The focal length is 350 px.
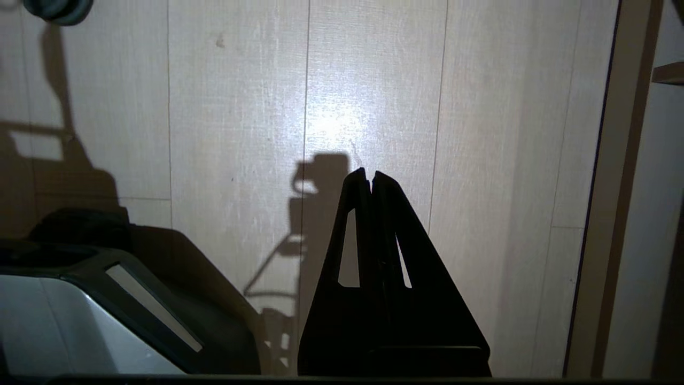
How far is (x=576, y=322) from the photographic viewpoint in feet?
1.892

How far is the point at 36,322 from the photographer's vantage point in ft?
0.928

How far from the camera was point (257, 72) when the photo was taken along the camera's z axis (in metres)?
0.495

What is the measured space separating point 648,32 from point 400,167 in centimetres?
37.1

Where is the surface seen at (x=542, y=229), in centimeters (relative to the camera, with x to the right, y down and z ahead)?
(31.9, 5.9, 54.9)

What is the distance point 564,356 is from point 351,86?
58.5 centimetres

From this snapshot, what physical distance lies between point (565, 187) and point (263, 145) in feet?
1.558

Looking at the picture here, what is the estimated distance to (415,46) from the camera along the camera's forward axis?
0.499 meters

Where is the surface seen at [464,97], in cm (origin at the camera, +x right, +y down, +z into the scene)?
(18.0, -14.1, 51.3)

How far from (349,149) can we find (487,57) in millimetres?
244

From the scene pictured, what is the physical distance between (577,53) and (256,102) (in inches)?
19.03

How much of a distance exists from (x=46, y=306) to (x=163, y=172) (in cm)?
26.2

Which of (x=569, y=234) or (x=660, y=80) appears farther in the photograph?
(x=569, y=234)

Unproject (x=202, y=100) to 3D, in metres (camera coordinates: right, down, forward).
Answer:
(-0.204, -0.133, 0.497)

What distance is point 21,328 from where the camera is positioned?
28.4 centimetres

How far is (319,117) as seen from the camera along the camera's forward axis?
1.666ft

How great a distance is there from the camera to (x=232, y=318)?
521 millimetres

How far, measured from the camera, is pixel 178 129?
0.502 m

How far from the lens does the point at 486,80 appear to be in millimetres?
510
